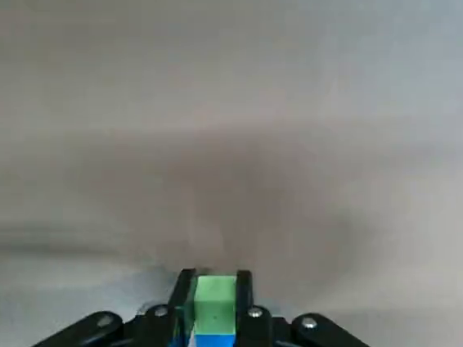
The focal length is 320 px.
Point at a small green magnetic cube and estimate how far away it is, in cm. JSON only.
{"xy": [213, 298], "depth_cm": 13.8}
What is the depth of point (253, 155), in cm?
16.2
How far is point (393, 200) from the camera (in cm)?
16.7
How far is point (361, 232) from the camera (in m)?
0.17
